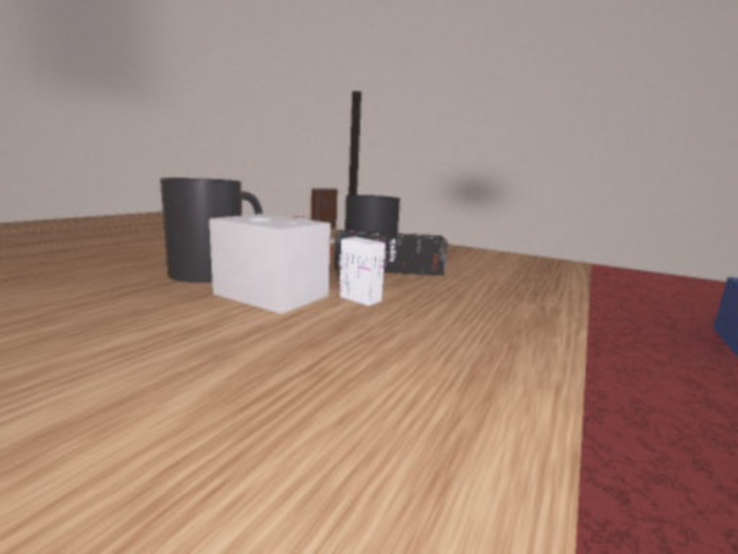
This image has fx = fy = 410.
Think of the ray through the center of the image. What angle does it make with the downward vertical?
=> 75°.
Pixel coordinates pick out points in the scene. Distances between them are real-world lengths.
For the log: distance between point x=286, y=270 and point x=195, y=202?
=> 5.2 inches.
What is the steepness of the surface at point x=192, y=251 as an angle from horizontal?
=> 90°.
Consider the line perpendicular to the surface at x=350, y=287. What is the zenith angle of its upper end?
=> 90°.
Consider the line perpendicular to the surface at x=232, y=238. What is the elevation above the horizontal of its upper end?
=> 0°.
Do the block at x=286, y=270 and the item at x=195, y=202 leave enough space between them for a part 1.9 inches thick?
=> No.
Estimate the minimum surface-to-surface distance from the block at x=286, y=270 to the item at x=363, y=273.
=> 0.5 inches.
